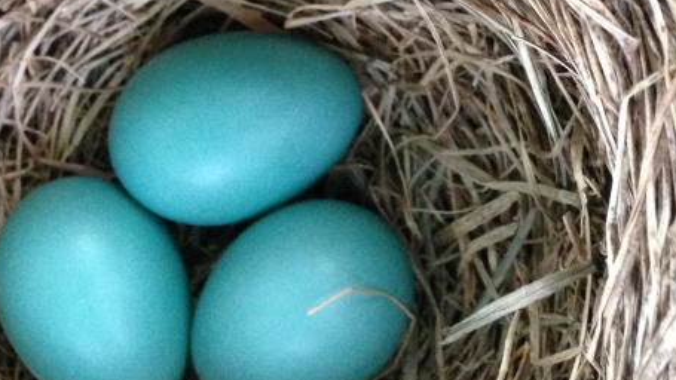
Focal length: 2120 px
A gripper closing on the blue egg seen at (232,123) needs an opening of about 0.8 in.
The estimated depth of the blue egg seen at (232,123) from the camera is 9.4 in.
